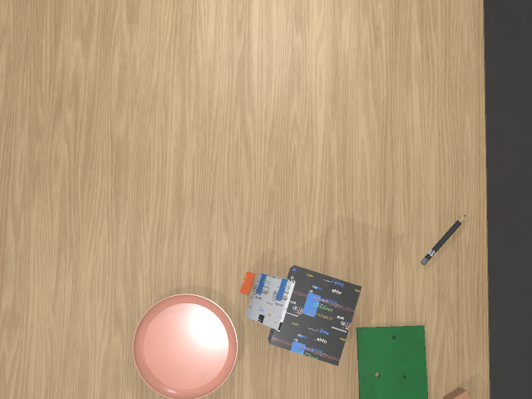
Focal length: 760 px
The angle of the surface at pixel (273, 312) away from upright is 18 deg.
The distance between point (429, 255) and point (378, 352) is 152 millimeters.
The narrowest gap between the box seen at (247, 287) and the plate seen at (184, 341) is 33 millimeters.
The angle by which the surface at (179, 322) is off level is 0 deg.
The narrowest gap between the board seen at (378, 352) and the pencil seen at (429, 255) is 84 millimeters.
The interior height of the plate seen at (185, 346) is 16 millimeters.
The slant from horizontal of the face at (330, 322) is 0 deg.
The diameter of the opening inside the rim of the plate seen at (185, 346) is 141 millimeters.
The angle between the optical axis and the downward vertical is 7 deg.
